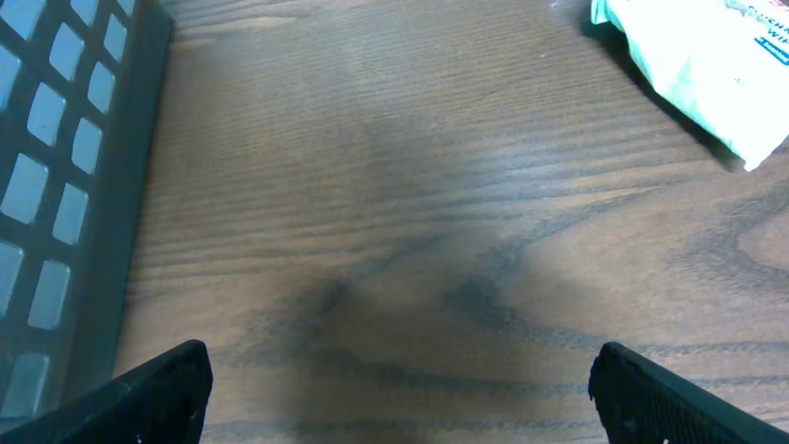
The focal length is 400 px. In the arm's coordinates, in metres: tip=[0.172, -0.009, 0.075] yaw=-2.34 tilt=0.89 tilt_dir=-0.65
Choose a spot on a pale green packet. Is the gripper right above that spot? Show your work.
Pale green packet: pixel (708, 43)
Spot straight below the gripper: (422, 381)
Offset right in the image ≈ 0.136 m
Offset up in the image ≈ 0.140 m
Image right, in the arm's axes = (cos(yaw), sin(yaw)) = (cos(-2.34), sin(-2.34)) = (-0.696, -0.718)
Image up, in the arm's axes = (-sin(yaw), cos(yaw)) = (0.718, -0.696)
Move = offset right × image right + offset up × image up = 0.136 × (-0.696, -0.718) + 0.140 × (0.718, -0.696) = (0.006, -0.195) m
Goal = tip + move = (0.172, -0.009) + (0.006, -0.195) = (0.178, -0.204) m
Distance to move = √(0.006² + (-0.195)²) = 0.195 m
Lined up (within 0.02 m)? 0.195 ≥ 0.02, so no
